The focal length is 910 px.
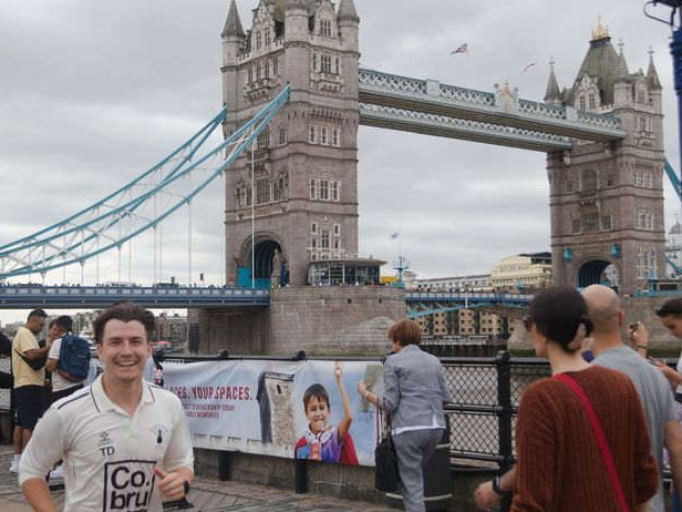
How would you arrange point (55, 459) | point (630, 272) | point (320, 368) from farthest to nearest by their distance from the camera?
1. point (630, 272)
2. point (320, 368)
3. point (55, 459)

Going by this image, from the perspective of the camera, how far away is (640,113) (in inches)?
2973

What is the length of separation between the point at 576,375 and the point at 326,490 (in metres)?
6.53

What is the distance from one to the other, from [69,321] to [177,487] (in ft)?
20.8

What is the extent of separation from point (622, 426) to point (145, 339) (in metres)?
1.78

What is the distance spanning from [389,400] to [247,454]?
3.52 metres

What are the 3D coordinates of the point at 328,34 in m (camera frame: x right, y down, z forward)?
(-0.79, -13.60, 55.95)

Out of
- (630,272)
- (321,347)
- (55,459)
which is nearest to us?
(55,459)

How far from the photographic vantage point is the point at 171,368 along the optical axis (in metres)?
10.7

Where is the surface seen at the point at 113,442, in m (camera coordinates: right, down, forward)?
(-0.86, 0.71, 3.45)

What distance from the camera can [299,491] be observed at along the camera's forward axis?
30.3 ft

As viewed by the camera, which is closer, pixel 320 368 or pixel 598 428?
pixel 598 428

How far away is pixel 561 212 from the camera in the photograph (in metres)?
77.2

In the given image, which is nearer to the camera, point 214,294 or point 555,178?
point 214,294

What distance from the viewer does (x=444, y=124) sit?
59.9 metres

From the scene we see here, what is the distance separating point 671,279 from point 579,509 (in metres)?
80.0

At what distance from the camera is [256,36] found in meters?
57.4

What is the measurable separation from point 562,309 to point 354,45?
54708 millimetres

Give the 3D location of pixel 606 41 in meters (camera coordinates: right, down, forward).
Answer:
(23.14, -18.73, 80.22)

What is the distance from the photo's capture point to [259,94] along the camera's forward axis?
5680 centimetres

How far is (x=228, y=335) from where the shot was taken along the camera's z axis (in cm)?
5588

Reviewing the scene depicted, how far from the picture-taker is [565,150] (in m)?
76.3
